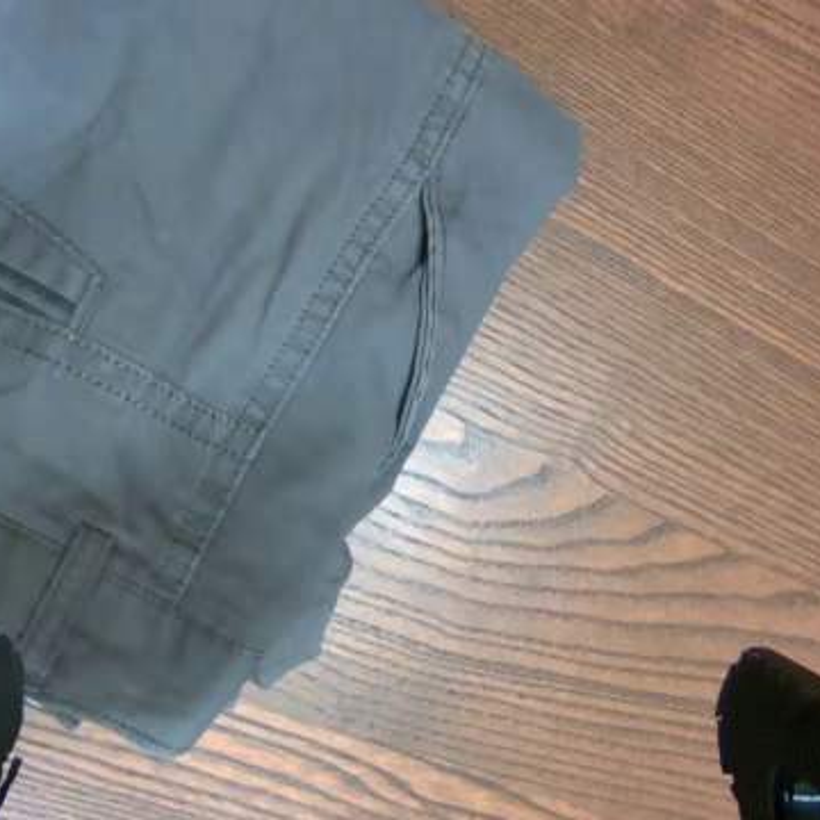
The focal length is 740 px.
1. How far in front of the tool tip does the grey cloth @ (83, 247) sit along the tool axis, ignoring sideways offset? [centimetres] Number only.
14.1
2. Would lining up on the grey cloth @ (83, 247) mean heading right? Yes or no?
No
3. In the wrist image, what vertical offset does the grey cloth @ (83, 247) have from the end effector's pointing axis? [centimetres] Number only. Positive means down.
-2.1
